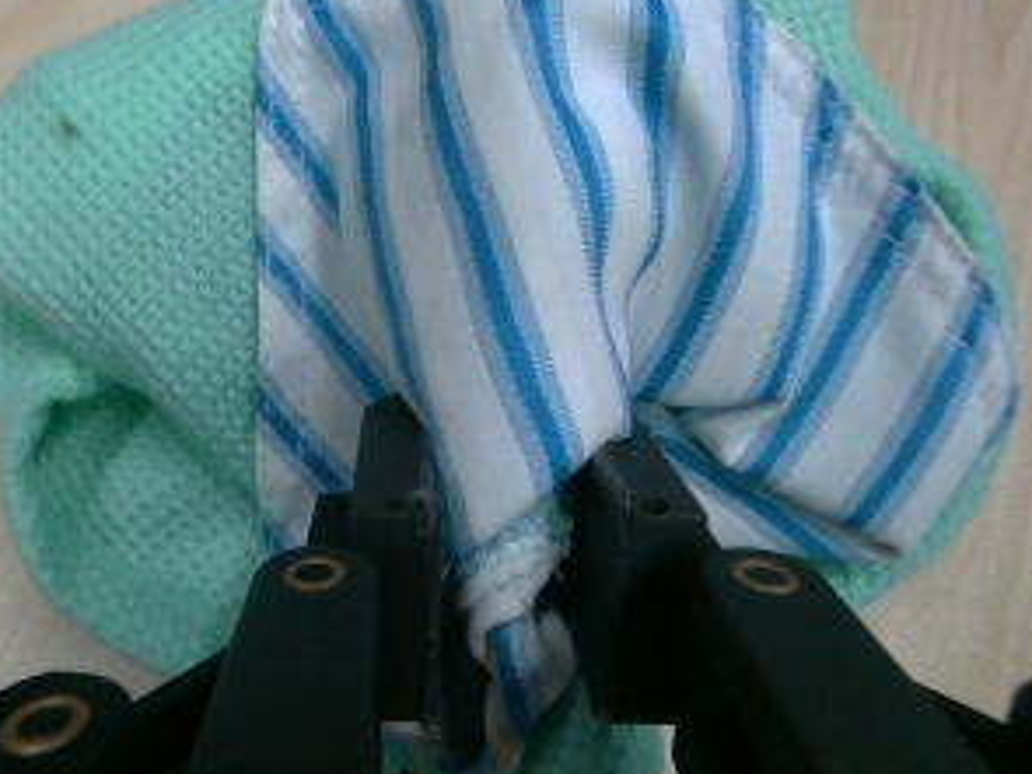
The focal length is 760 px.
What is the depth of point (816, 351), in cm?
9.5
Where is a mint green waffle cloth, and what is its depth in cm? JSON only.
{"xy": [75, 208], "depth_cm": 9.5}
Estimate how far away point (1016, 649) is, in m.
0.12
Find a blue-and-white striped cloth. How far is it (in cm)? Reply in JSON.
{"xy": [599, 225], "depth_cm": 8.5}
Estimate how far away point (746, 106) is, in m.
0.09
